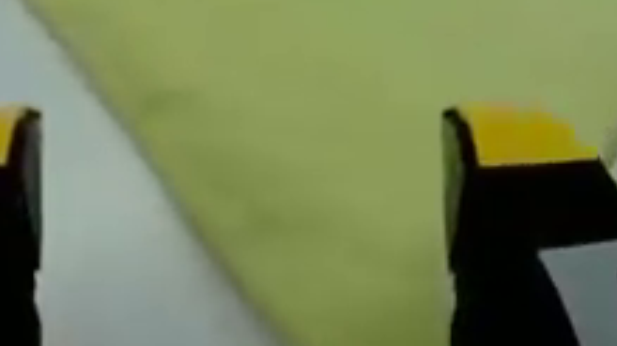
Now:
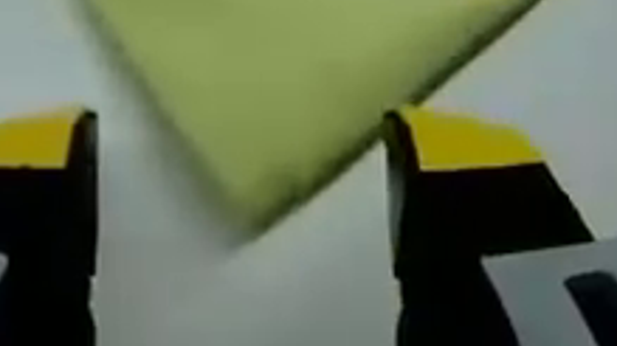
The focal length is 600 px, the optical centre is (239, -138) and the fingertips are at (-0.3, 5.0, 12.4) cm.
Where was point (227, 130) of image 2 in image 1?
[323, 314]
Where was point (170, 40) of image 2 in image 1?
[263, 238]
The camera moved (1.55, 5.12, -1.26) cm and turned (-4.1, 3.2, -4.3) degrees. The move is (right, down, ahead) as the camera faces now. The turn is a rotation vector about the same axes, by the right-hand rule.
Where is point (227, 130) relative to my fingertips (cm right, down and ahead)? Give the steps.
Same point in image 1: (323, 314)
Lens distortion: too large to triangulate
Depth by eye ~ 13.7 cm
Right of the camera ~ -0.3 cm
Down from the camera ~ 6.6 cm
Offset = (right, down, depth) - fingertips = (-0.3, 6.6, 13.7) - (-0.3, 5.0, 12.4) = (0.0, 1.6, 1.3) cm
If I closed now, would that point be between the fingertips? maybe
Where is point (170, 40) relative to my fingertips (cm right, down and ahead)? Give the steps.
Same point in image 1: (263, 238)
Lens distortion: too large to triangulate
Depth by eye ~ 15.2 cm
Right of the camera ~ -1.8 cm
Down from the camera ~ 4.7 cm
Offset = (right, down, depth) - fingertips = (-1.8, 4.7, 15.2) - (-0.3, 5.0, 12.4) = (-1.5, -0.3, 2.8) cm
If I closed now, would that point be between the fingertips? no
